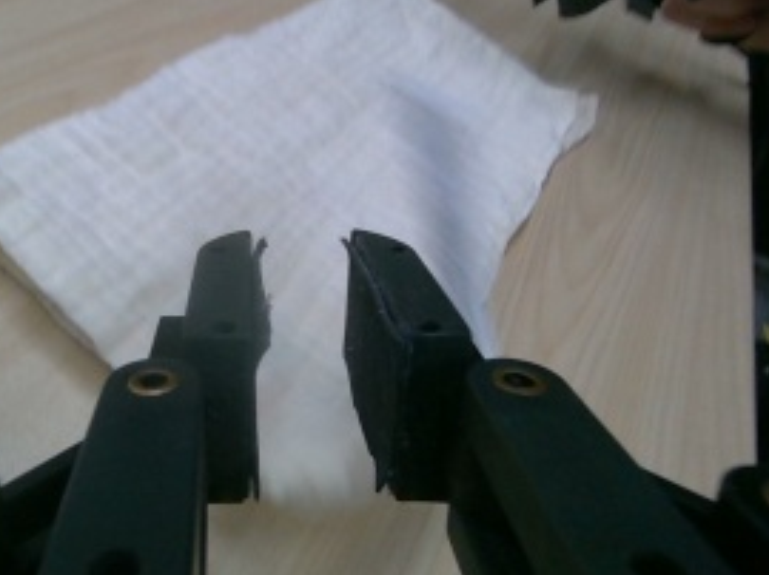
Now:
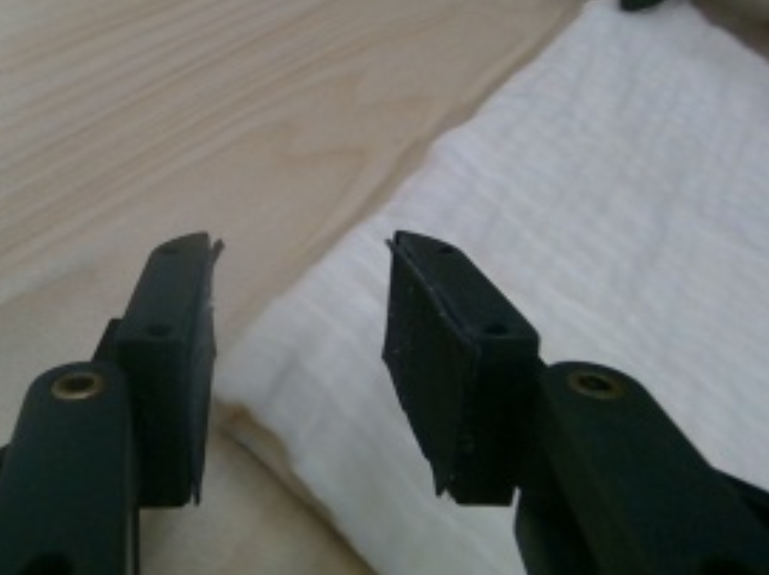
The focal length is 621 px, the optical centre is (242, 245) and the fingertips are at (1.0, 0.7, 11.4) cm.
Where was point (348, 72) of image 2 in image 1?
[133, 56]
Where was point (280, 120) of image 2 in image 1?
[66, 91]
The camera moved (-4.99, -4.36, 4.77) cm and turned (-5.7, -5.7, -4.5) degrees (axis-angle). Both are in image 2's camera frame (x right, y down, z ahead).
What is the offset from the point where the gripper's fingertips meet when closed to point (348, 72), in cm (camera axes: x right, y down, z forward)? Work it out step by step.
Same point in image 1: (133, 56)
Lens distortion: small
With the camera's turn undone = (133, 56) rotated by (5.7, 5.7, 4.5) degrees = (211, -17)
Parallax in x = 211 − 348 = -137 px
Pixels from centre = 211 − 242 = -31 px
Depth = (focal length × move right − pixels from centre × move ahead) ÷ parallax = (621 × (-4.99) − (-31) × 4.77) ÷ (-137) = (-3098.79 − (-147.87)) ÷ (-137) = -2950.92 ÷ (-137) = 21.5 cm
Right of the camera = (x − centre x) × depth ÷ focal length = (348 − 242) × 21.5 ÷ 621 = 3.7 cm
Down from the camera = (y − centre y) × depth ÷ focal length = (72 − 245) × 21.5 ÷ 621 = -6.0 cm
Offset = (right, down, depth) − fingertips = (3.7, -6.0, 21.5) − (1.0, 0.7, 11.4) = (2.7, -6.7, 10.1) cm
Between the fingers? no
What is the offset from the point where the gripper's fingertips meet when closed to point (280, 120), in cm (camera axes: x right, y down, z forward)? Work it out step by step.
Same point in image 1: (66, 91)
Lens distortion: small
With the camera's turn undone = (66, 91) rotated by (5.7, 5.7, 4.5) degrees = (142, 17)
Parallax in x = 142 − 280 = -138 px
Pixels from centre = 142 − 242 = -100 px
Depth = (focal length × move right − pixels from centre × move ahead) ÷ parallax = (621 × (-4.99) − (-100) × 4.77) ÷ (-138) = (-3098.79 − (-477)) ÷ (-138) = -2621.79 ÷ (-138) = 19.0 cm
Right of the camera = (x − centre x) × depth ÷ focal length = (280 − 242) × 19.0 ÷ 621 = 1.2 cm
Down from the camera = (y − centre y) × depth ÷ focal length = (120 − 245) × 19.0 ÷ 621 = -3.8 cm
Offset = (right, down, depth) − fingertips = (1.2, -3.8, 19.0) − (1.0, 0.7, 11.4) = (0.2, -4.5, 7.6) cm
Between the fingers? no
